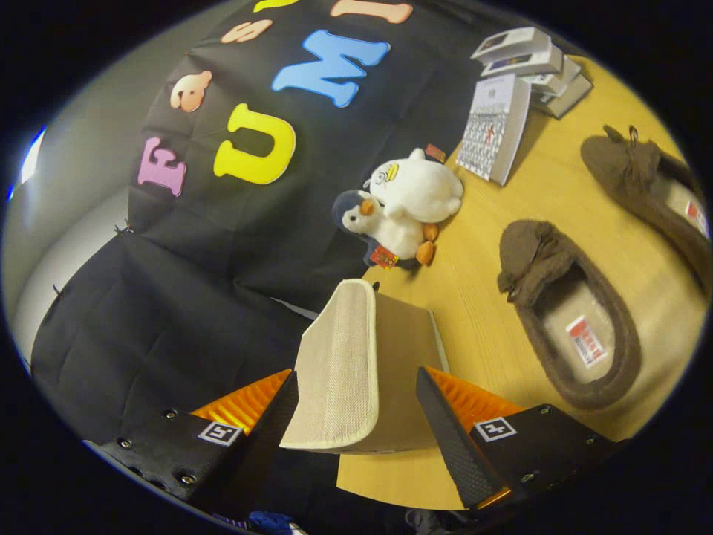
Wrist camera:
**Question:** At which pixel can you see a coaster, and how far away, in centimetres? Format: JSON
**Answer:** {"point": null, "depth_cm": null}

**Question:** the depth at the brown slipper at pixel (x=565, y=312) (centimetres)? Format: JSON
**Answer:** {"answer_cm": 17.1}

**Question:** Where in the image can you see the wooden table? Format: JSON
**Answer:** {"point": [469, 312]}

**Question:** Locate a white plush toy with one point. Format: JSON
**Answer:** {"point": [417, 186]}

